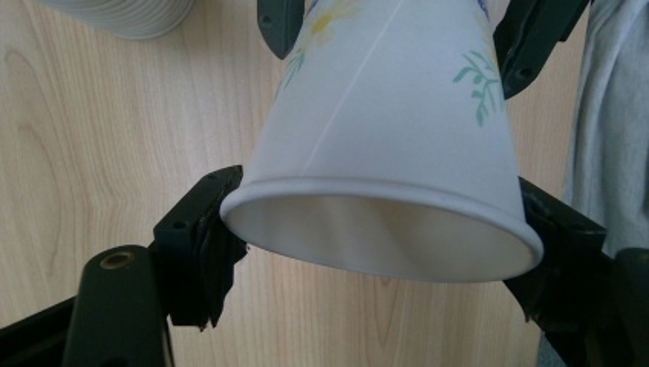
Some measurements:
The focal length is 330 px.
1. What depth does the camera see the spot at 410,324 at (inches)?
10in
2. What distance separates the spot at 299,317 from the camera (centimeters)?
24cm
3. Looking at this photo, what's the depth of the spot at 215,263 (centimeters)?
8cm
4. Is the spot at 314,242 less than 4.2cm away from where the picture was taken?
No
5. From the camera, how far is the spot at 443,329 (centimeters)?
25cm
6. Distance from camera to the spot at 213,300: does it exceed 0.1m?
No
